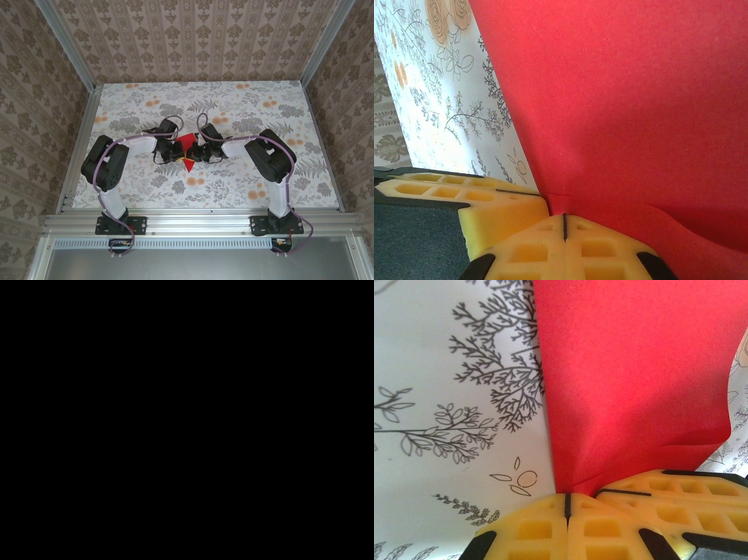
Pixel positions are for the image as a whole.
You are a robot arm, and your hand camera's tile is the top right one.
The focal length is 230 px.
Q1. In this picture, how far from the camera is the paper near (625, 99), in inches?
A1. 2.3

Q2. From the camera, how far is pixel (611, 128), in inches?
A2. 2.5

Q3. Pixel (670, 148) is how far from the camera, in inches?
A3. 2.1

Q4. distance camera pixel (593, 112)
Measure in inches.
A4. 2.7

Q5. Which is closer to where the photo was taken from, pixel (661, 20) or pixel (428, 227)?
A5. pixel (661, 20)

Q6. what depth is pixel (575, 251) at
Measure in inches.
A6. 2.5

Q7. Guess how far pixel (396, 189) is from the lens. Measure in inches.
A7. 3.2

